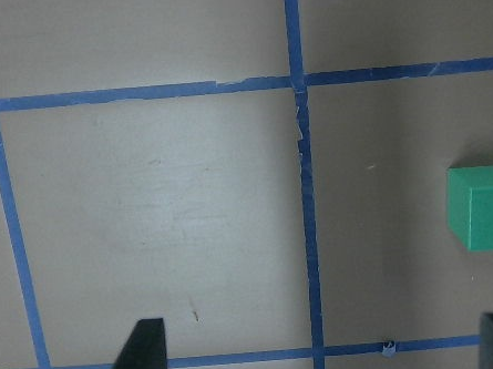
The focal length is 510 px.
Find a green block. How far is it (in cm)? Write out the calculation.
Location: (491, 198)
Opposite edges: (492, 166), (492, 249)
Size in the image = 249 - 166 = 83 px
Actual size ≈ 6.4 cm
Depth = focal length * actual size / size in the image = 510 * 6.4 / 83 = 39.3 cm
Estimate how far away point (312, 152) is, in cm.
40.5
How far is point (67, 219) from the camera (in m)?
0.417
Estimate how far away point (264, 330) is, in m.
0.444
